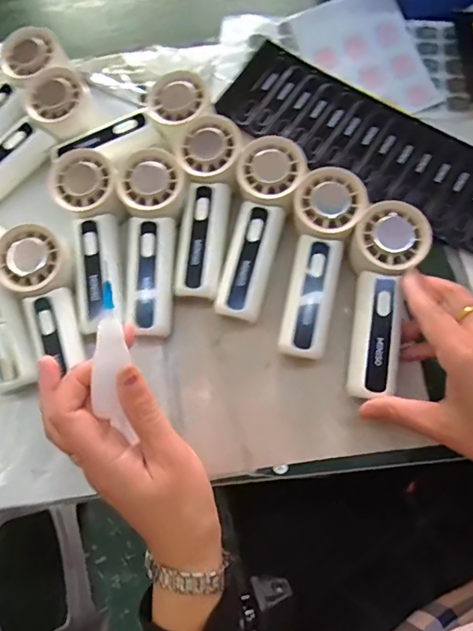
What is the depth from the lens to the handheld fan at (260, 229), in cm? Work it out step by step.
Edge pixels: (282, 136), (222, 315)
Physical size across the line of sight ~ 16.3 cm
Apparent size = sqrt((282 - 222)**2 + (315 - 136)**2) = 189 px
Focal length ~ 470 px
Depth = focal length * physical size / apparent size = 470 * 16.3 / 189 = 40.5 cm
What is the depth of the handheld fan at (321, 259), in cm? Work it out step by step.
Edge pixels: (340, 168), (285, 354)
Physical size across the line of sight ~ 16.3 cm
Apparent size = sqrt((340 - 285)**2 + (354 - 168)**2) = 194 px
Depth = focal length * physical size / apparent size = 470 * 16.3 / 194 = 39.5 cm
